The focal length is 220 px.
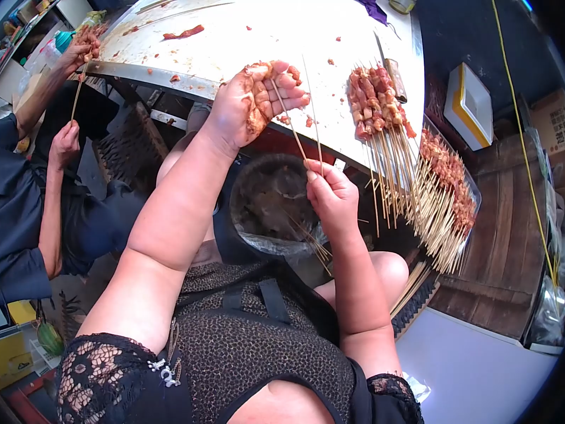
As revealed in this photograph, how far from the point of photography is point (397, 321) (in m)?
0.603

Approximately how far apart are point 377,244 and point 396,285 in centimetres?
59.8

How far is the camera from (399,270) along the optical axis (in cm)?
38.6

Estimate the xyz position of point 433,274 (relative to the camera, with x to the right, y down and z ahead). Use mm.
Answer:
(570, 234, 646)

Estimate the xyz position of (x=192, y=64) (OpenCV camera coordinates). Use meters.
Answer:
(-0.165, -0.280, 0.315)

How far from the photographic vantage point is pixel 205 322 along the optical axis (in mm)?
218

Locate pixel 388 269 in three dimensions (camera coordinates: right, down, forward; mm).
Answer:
(214, 116, 388)

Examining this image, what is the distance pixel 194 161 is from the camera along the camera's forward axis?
0.243 meters

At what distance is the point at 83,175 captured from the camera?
2.273ft

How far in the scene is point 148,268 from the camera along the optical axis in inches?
8.78

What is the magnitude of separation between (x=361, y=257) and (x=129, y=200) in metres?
0.412

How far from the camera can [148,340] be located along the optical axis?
0.148 metres

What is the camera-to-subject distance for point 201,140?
0.241 meters

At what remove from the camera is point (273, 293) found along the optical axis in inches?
14.30
